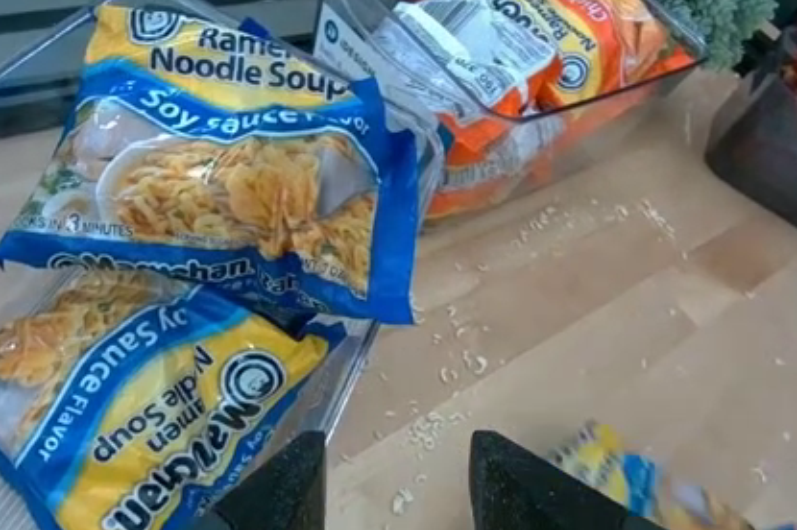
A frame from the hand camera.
> What's the distance from the claw tips to the packet at (227,183)? (Unit: m) Round it.
0.11 metres.
